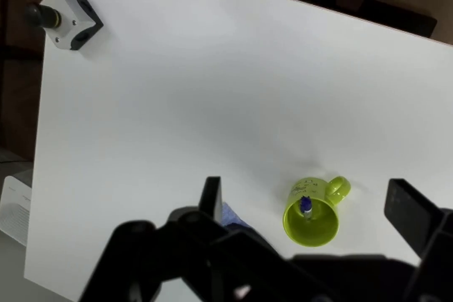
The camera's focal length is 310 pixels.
Question: Width of the cup at <312, 231> please.
[A] 44mm
[B] 90mm
Answer: B

Question: Along the viewing direction, how far away is the cup at <312, 231>?
[A] 525mm
[B] 2192mm
[C] 4479mm
[D] 1073mm
Answer: A

